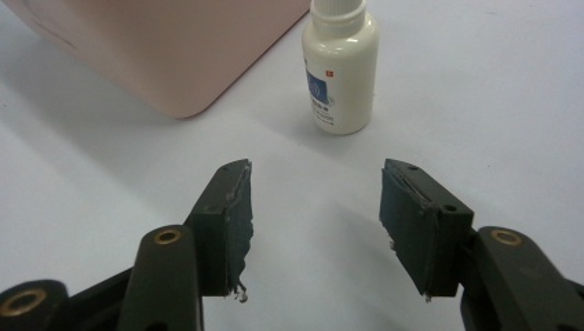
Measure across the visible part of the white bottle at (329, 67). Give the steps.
Real size ≈ 2.9 cm
Edge pixels: (305, 67), (375, 67)
Apparent size = 375 − 305 = 70 px
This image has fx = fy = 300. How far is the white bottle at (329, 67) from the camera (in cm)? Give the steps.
Depth = focal length × real size ÷ apparent size = 300 × 2.9 ÷ 70 = 12.4 cm
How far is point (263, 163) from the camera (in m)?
0.154
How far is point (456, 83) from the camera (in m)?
0.159
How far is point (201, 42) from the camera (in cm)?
15.1
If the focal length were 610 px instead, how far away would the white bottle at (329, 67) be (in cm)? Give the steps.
Depth = focal length × real size ÷ apparent size = 610 × 2.9 ÷ 70 = 25.3 cm
